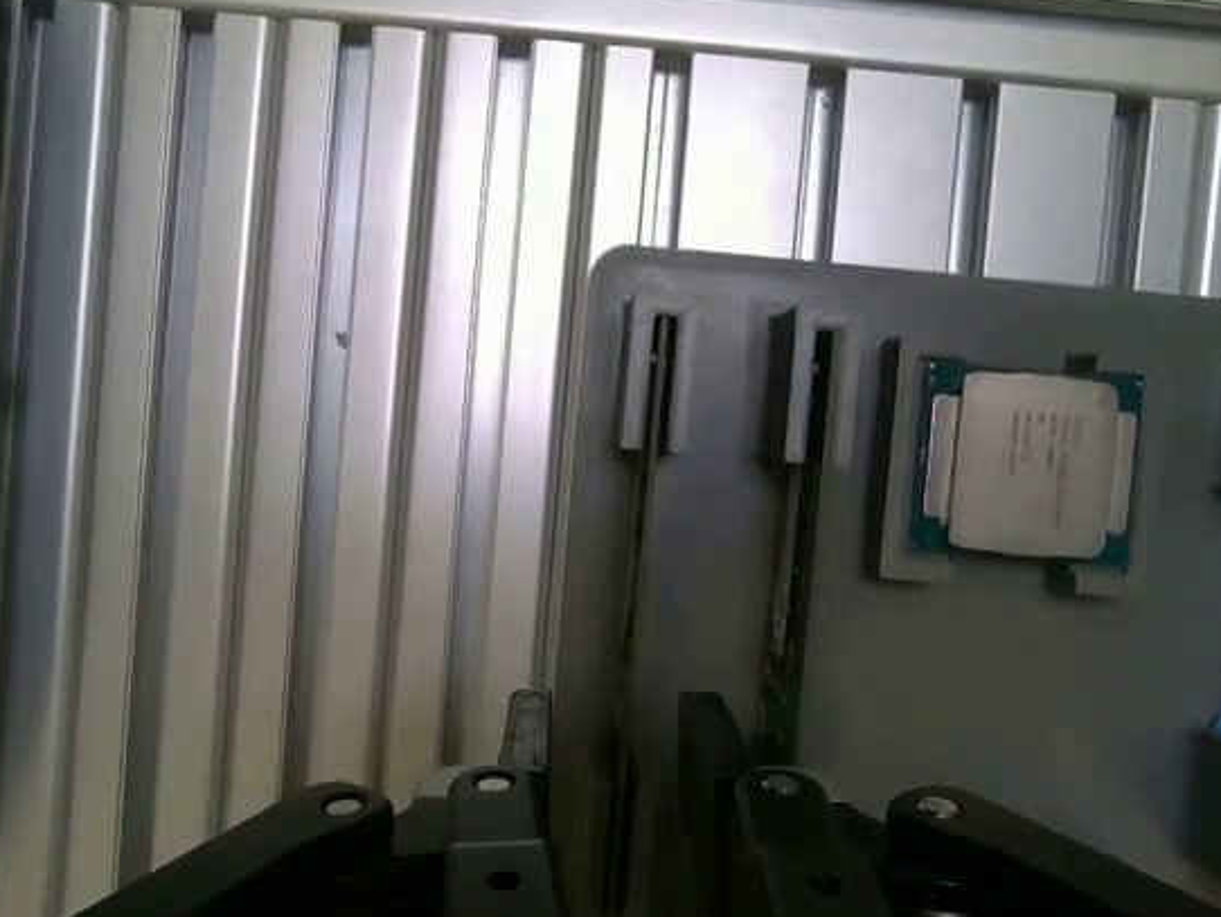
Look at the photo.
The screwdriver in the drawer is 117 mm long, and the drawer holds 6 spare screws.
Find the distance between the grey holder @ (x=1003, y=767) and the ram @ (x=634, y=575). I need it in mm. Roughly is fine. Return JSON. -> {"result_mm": 105}
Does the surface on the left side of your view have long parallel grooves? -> Yes, it does.
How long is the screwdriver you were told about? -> 117 mm
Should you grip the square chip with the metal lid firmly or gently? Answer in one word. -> Gently
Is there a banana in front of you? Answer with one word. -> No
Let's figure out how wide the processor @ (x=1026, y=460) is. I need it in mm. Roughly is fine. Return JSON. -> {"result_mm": 52}
